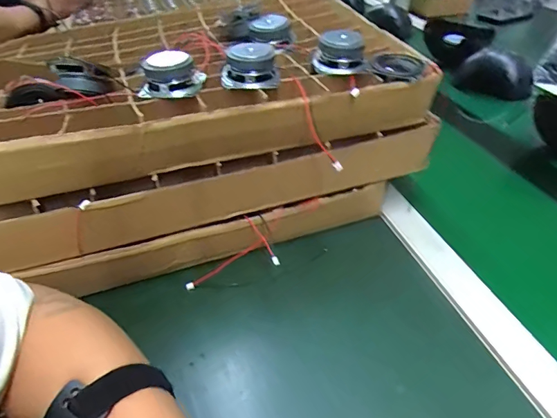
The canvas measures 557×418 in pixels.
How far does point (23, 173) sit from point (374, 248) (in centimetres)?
33.2

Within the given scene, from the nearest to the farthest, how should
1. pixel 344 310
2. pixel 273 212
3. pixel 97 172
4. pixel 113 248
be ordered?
pixel 97 172
pixel 113 248
pixel 273 212
pixel 344 310

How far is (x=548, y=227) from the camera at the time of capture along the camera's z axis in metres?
0.457

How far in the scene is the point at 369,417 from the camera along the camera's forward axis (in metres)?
0.480

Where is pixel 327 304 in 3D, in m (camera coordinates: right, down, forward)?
(0.052, 0.103, 0.460)

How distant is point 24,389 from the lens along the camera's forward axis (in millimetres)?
266

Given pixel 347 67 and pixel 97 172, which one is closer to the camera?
pixel 97 172

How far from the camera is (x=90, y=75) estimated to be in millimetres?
339

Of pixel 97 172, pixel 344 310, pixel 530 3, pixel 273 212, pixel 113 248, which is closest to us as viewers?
pixel 97 172

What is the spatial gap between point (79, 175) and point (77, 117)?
0.159ft

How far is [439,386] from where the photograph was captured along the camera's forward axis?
1.565ft

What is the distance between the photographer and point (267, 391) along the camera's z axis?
46.7 cm

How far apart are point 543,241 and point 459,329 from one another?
12.9cm

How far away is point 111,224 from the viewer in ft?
1.177

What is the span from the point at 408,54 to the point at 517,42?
43.75 inches

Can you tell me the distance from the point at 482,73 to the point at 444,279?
0.455m

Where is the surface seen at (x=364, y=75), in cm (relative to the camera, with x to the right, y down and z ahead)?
(8.1, -12.6, 39.7)

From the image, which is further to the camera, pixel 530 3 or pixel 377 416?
pixel 530 3

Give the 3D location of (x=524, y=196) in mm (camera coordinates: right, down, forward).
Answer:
(256, -14, 451)

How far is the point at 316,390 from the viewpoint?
0.475m

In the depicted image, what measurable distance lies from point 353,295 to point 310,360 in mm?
87

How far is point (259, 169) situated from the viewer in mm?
389

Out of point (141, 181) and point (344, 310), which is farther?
point (344, 310)
